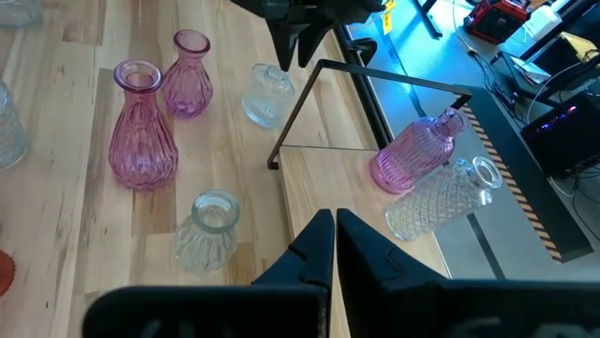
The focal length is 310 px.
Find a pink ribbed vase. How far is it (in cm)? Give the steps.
Pixel: (422, 148)
Opposite edges: (377, 183), (462, 115)
Apparent size = sqrt((462 - 377)^2 + (183 - 115)^2) = 109 px
True size: about 13.1 cm
Depth = focal length * true size / apparent size = 310 * 13.1 / 109 = 37.3 cm
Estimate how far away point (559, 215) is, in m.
2.147
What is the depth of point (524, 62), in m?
3.449
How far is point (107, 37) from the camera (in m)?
0.419
